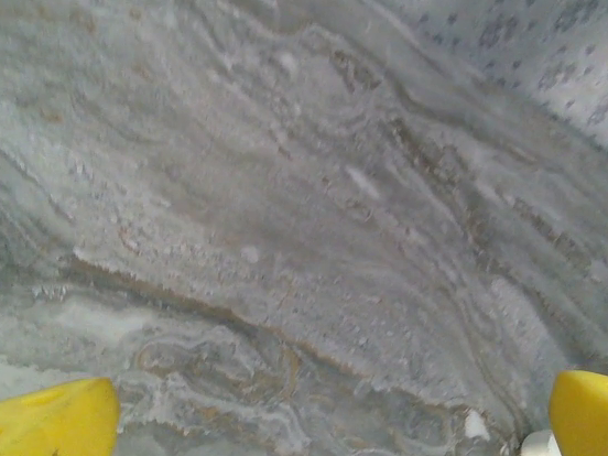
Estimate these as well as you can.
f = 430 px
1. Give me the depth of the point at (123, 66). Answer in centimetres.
25.7
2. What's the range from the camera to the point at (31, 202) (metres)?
0.198
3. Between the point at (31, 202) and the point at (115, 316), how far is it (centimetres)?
6.4
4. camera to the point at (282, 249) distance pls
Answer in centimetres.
25.4
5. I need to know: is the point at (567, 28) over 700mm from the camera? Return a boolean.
False
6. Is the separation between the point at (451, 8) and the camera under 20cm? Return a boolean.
False
